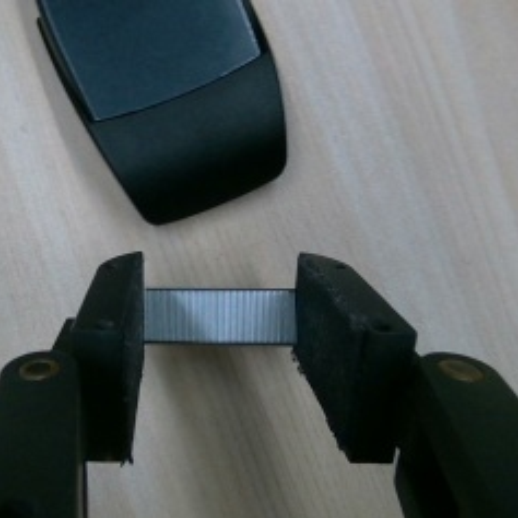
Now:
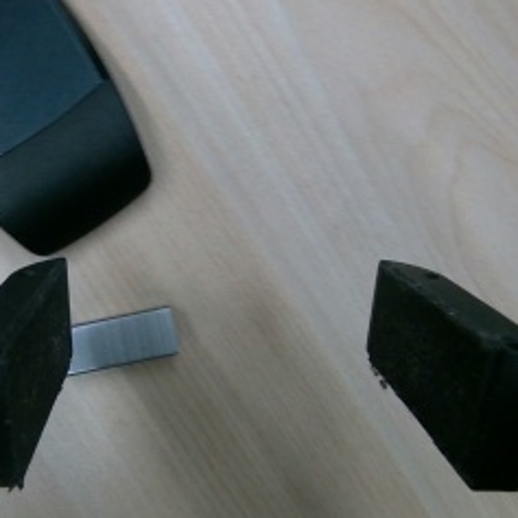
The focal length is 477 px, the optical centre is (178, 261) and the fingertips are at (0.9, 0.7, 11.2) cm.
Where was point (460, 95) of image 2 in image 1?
out of view
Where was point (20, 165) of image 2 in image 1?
[158, 123]
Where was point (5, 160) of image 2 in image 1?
[143, 116]
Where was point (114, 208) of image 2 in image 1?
[238, 191]
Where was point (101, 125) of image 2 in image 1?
[250, 100]
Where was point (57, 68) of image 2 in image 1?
[217, 32]
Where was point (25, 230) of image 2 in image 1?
[143, 192]
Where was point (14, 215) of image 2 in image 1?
[137, 174]
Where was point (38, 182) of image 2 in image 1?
[170, 145]
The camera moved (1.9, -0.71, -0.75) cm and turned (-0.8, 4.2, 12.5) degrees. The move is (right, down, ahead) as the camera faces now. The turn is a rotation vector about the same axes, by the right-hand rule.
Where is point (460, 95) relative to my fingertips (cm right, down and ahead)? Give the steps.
Match in image 1: out of view, so can't triangulate
Depth by eye ≈ 13.9 cm
Right of the camera = (x − centre x) × depth / focal length = (460 − 178) × 13.9 / 477 = 8.2 cm
Down from the camera = (y − centre y) × depth / focal length = (95 − 261) × 13.9 / 477 = -4.8 cm
Offset = (right, down, depth) − fingertips = (8.2, -4.8, 13.9) − (0.9, 0.7, 11.2) = (7.3, -5.5, 2.7) cm
Between the fingers? no
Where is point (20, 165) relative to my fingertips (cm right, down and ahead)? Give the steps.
Match in image 1: (158, 123)
Lens distortion: small
With the camera's turn undone = (158, 123) rotated by (0.8, -4.2, -12.5) degrees = (92, 126)
Parallax in x = 92 − 20 = 72 px
Pixels from centre = 92 − 178 = -86 px
Depth = (focal length × move right − pixels from centre × move ahead) / parallax = (477 × 1.9 − (-86) × (-0.75)) / 72 = (906.3 − 64.5) / 72 = 841.8 / 72 = 11.7 cm
Right of the camera = (x − centre x) × depth / focal length = (20 − 178) × 11.7 / 477 = -3.9 cm
Down from the camera = (y − centre y) × depth / focal length = (165 − 261) × 11.7 / 477 = -2.4 cm
Offset = (right, down, depth) − fingertips = (-3.9, -2.4, 11.7) − (0.9, 0.7, 11.2) = (-4.8, -3.1, 0.5) cm
Between the fingers? no
